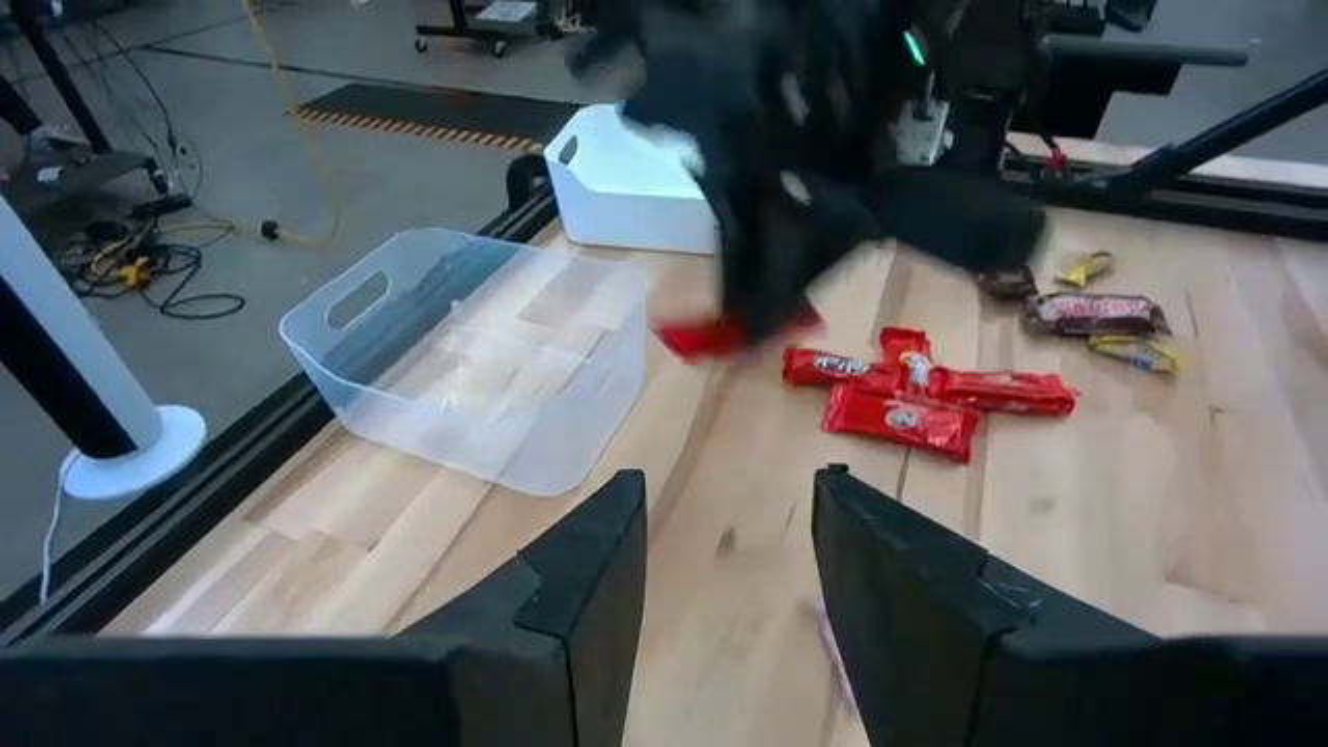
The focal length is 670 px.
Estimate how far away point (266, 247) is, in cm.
241.3
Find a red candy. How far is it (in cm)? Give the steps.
Position in the image: (924, 424)
Opposite edges: (828, 404), (972, 437)
Apparent span = √((972 − 828)² + (437 − 404)²) = 148 px
Real span ≈ 8.7 cm
Distance = focal length × real span / apparent span = 670 × 8.7 / 148 = 39.4 cm
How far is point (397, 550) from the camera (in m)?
0.37
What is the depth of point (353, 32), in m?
4.55
